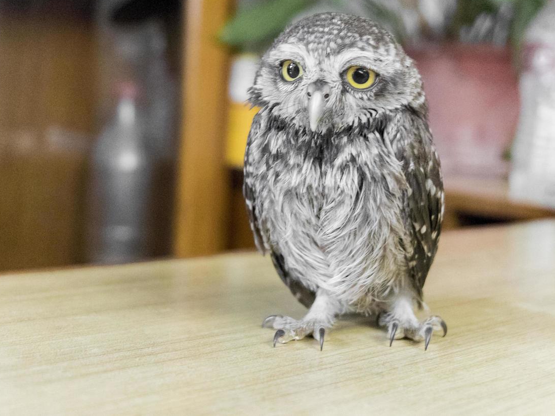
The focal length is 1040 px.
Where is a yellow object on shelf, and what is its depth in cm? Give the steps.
Location: (240, 107)
Edge pixels: (234, 167), (244, 53)
Apparent size = √((244 − 234)² + (167 − 53)²) = 114 px
Real size ≈ 14.6 cm
Depth = focal length × real size / apparent size = 1040 × 14.6 / 114 = 133.2 cm
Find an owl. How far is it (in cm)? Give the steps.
Location: (344, 176)
Edge pixels: (323, 15), (391, 342)
Apparent size = √((391 − 323)² + (342 − 15)²) = 334 px
Real size ≈ 23.2 cm
Depth = focal length × real size / apparent size = 1040 × 23.2 / 334 = 72.2 cm
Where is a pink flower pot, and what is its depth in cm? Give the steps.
Location: (470, 105)
Edge pixels: (456, 44), (486, 176)
Apparent size = √((486 − 456)² + (176 − 44)²) = 135 px
Real size ≈ 17.9 cm
Depth = focal length × real size / apparent size = 1040 × 17.9 / 135 = 137.9 cm
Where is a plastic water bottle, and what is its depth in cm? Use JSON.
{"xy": [551, 99], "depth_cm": 130.9}
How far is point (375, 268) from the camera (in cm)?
72.4
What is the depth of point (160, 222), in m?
1.33
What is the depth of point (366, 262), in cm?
72.1
